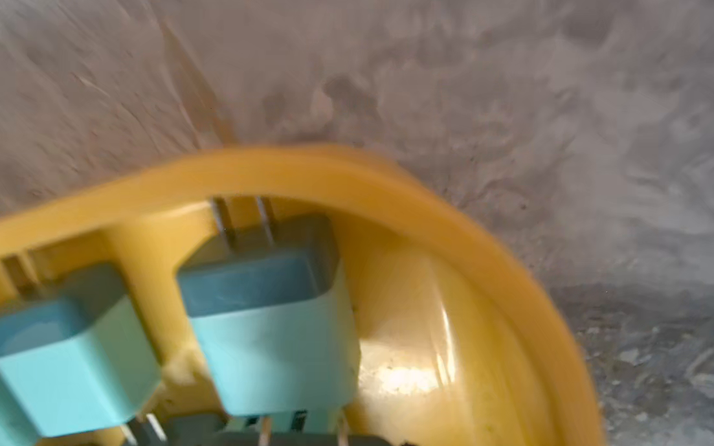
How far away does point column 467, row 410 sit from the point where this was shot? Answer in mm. around 141 mm
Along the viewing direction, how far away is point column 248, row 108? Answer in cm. around 12.2 cm
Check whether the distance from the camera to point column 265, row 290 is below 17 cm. yep
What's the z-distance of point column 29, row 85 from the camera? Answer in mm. around 127 mm
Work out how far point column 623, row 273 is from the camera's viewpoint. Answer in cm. around 12.4 cm
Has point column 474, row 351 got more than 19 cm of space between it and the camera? nope
